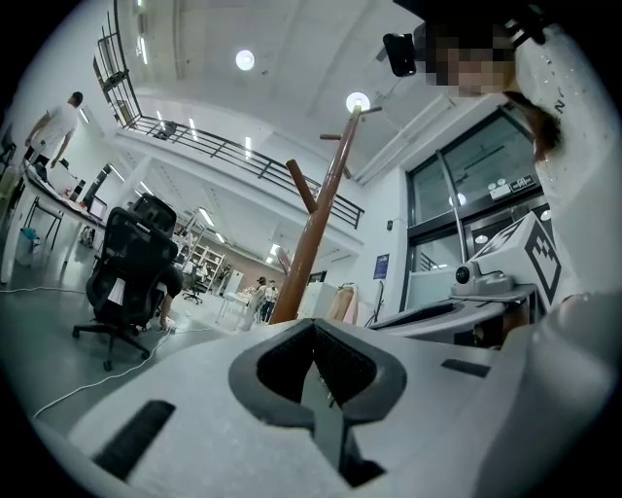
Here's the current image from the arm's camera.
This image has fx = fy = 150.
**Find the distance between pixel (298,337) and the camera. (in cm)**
8.2

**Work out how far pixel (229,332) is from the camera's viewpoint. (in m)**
2.743

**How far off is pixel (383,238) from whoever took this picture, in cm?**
286.8

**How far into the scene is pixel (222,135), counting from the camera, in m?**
2.934

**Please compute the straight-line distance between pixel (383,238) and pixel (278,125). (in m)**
4.131

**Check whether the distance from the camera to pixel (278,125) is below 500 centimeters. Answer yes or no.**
Yes.

